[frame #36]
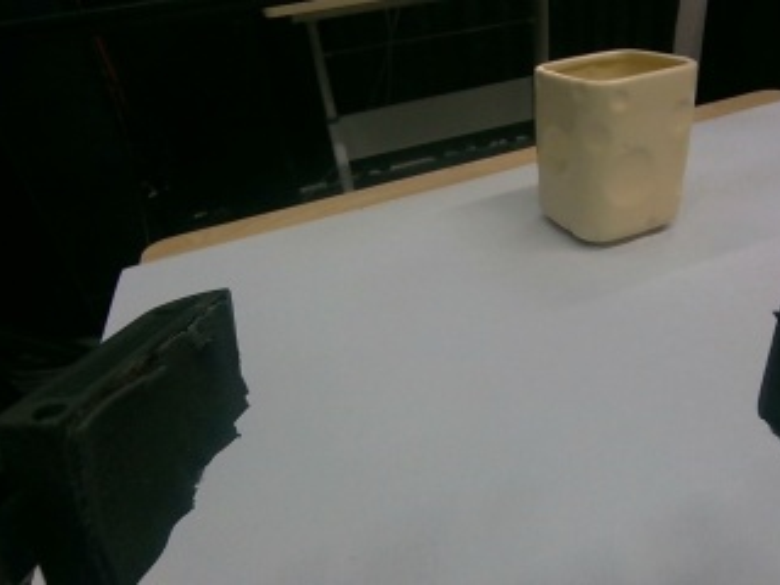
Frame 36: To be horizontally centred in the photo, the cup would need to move left.
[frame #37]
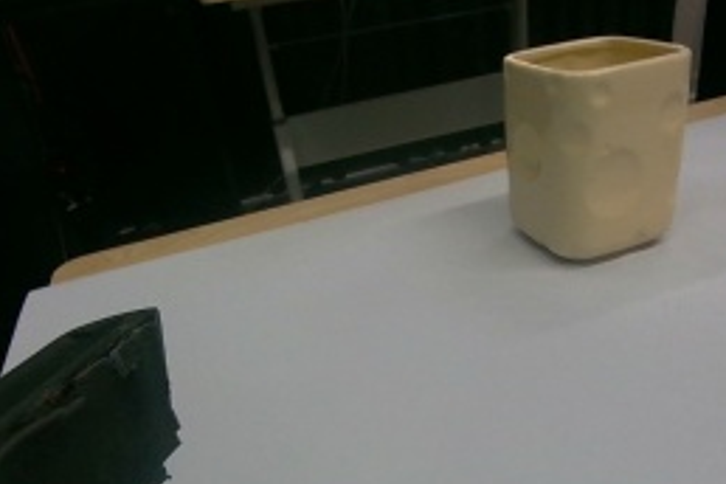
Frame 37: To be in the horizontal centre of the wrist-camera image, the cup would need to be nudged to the left.
